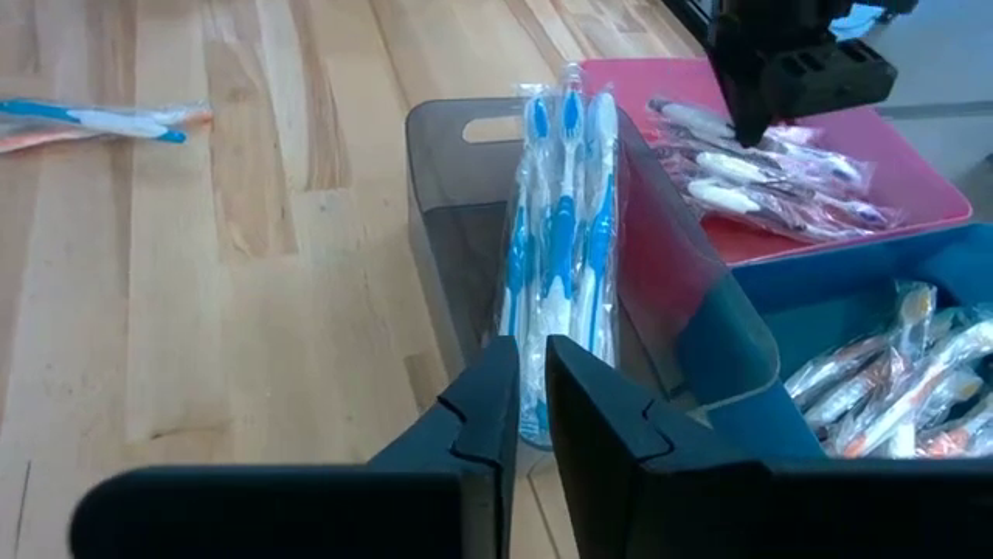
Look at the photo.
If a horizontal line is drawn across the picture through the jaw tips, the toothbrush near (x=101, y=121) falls above it.
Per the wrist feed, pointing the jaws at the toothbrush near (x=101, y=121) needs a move up.
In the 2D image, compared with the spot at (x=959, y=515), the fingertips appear higher.
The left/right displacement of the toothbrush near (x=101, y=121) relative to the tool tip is 25.7 cm to the left.
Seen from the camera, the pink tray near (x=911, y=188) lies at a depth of 38.4 cm.
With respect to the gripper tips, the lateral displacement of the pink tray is 30.8 cm to the right.
